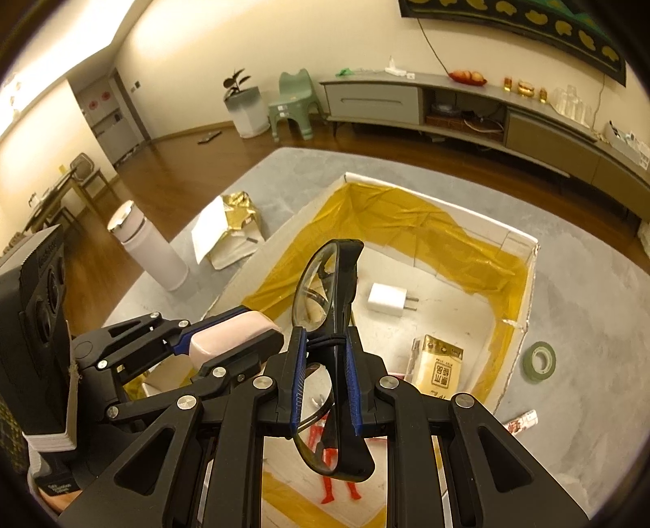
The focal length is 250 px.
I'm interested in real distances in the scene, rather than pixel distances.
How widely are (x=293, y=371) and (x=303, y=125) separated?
1848 millimetres

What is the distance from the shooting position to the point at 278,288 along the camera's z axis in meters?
0.266

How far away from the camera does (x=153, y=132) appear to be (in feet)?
11.224

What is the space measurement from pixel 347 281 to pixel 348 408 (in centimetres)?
6.5

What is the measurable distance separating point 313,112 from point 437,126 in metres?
0.996

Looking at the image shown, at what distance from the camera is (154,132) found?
11.242 ft

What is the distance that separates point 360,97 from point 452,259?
1.401 meters

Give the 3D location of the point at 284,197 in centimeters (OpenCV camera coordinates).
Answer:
(-7.4, -14.2, 48.0)

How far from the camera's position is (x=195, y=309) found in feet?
1.173

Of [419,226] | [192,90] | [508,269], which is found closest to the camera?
[508,269]

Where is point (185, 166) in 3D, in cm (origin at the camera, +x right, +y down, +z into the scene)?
(-135.0, -101.8, 207.1)

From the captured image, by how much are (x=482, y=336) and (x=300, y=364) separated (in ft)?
0.814

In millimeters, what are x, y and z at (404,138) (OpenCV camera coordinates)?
(541, -861, 1427)

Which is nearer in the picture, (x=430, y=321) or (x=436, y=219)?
(x=436, y=219)

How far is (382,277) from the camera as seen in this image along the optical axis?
31.7 cm

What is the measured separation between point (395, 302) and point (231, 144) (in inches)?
92.24

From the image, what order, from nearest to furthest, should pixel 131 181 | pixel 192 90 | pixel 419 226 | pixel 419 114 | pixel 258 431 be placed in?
pixel 258 431 → pixel 419 226 → pixel 419 114 → pixel 192 90 → pixel 131 181

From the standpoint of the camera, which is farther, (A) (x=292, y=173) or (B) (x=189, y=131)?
(B) (x=189, y=131)

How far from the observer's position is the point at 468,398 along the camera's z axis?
0.065 meters

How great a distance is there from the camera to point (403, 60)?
111.8cm

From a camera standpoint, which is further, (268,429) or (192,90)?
(192,90)

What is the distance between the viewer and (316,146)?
158.8 cm

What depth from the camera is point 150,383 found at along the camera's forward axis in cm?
16.4
